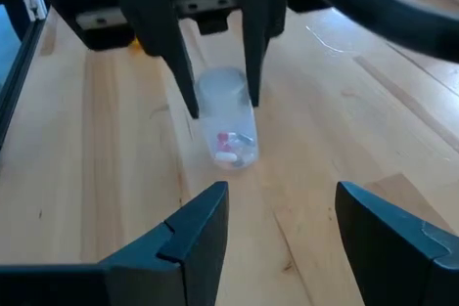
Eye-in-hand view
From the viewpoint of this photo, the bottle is 191 mm away.
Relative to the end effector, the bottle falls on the left.
